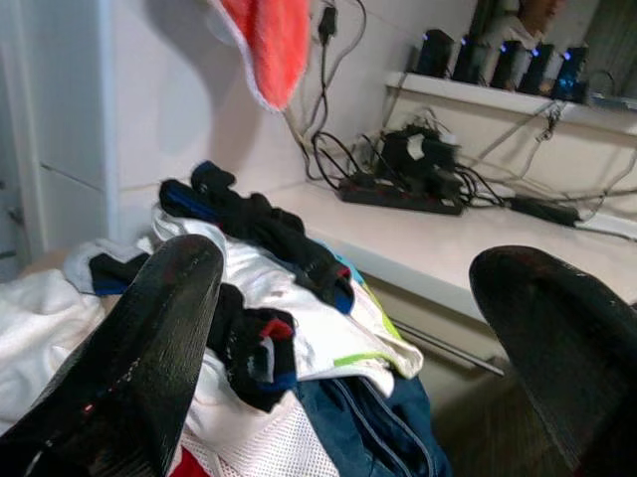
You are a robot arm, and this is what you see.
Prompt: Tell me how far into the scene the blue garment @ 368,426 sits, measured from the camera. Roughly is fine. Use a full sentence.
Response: Along the camera's viewing axis, the blue garment @ 368,426 is 30cm out.

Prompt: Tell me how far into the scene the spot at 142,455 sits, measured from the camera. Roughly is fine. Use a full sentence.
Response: Along the camera's viewing axis, the spot at 142,455 is 6cm out.

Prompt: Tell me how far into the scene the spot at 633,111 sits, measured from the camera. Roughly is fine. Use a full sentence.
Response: Along the camera's viewing axis, the spot at 633,111 is 78cm out.

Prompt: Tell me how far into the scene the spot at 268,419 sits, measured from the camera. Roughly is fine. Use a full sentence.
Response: Along the camera's viewing axis, the spot at 268,419 is 26cm out.

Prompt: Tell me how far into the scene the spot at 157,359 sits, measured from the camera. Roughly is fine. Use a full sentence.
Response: Along the camera's viewing axis, the spot at 157,359 is 6cm out.

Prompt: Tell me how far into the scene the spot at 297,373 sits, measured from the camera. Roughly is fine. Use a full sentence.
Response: Along the camera's viewing axis, the spot at 297,373 is 28cm out.

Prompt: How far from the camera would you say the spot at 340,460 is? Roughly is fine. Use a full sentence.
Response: Looking through the camera, the spot at 340,460 is about 27cm away.

